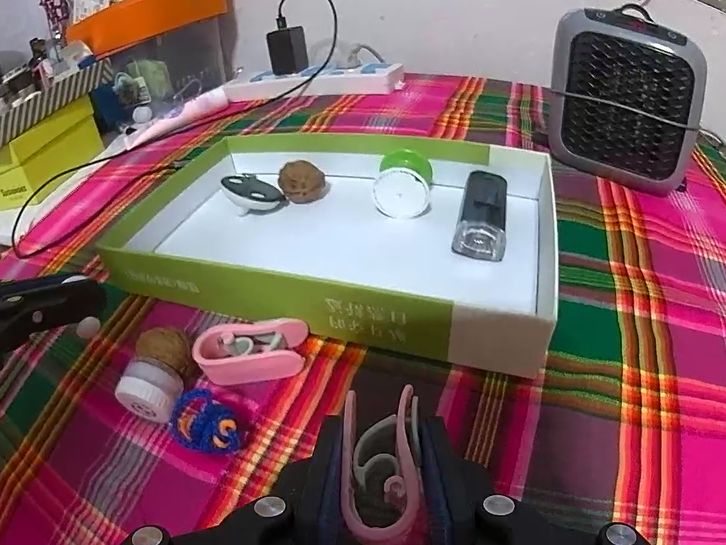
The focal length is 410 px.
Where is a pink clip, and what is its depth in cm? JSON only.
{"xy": [268, 358], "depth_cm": 15.8}
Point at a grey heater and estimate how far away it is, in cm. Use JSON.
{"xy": [628, 78], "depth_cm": 20.0}
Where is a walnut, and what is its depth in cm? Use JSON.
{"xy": [301, 180], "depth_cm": 24.4}
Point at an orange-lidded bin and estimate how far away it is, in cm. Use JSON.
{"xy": [162, 9], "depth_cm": 38.6}
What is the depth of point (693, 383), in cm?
14.6
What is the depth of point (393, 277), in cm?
20.5
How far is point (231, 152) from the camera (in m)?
0.289
